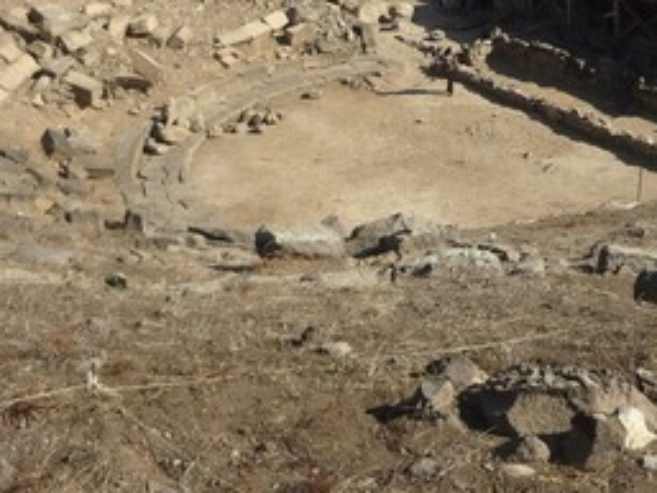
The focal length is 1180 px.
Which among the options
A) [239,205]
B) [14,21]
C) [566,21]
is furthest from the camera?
[566,21]

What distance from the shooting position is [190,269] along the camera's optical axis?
1105cm

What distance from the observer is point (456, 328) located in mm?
8030

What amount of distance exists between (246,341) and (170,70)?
13.0 m

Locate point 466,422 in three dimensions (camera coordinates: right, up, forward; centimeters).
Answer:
(76, -96, 648)

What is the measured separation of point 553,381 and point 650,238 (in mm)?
5241

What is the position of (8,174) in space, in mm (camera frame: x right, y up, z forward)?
(-3891, 901, 14992)

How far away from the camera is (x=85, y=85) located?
60.0 ft

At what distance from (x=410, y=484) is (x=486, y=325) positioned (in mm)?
2318

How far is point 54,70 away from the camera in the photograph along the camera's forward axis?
18.4 metres

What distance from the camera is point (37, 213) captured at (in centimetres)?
1404

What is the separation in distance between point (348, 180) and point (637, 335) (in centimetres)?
949

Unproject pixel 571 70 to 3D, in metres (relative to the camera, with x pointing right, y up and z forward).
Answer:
(4.32, 3.14, 20.49)

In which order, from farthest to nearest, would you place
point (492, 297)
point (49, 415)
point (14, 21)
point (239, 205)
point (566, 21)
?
point (566, 21) → point (14, 21) → point (239, 205) → point (492, 297) → point (49, 415)

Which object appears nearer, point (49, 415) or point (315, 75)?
point (49, 415)

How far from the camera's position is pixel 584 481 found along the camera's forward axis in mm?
5792

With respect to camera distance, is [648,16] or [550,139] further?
[648,16]

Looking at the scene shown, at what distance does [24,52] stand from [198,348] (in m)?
12.1

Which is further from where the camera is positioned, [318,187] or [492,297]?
[318,187]

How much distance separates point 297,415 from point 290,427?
14 centimetres

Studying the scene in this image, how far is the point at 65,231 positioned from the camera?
12.4 m

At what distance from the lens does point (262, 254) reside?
1163cm

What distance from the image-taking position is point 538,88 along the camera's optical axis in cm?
2046
